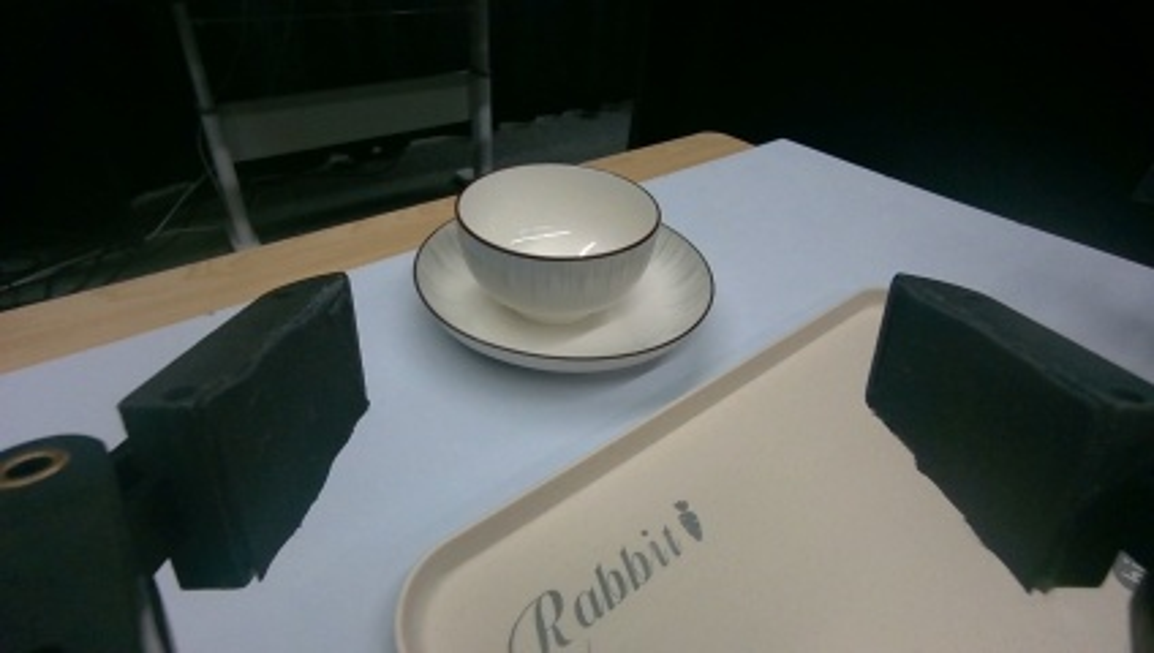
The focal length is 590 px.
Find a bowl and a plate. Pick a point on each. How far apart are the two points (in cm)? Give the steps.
Bowl: at (559, 221), depth ≈ 38.3 cm
Plate: at (621, 336), depth ≈ 35.1 cm
Difference across the image ≈ 8.3 cm
Depth difference = 38.3 − 35.1 = 3.2 cm
Total distance = √(difference across the image² + depth difference²) = √(8.3² + 3.2²) = 8.9 cm
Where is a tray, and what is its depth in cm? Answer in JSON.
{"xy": [752, 531], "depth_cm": 25.4}
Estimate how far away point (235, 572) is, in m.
0.06
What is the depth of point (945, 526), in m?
0.26
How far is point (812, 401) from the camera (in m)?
0.32
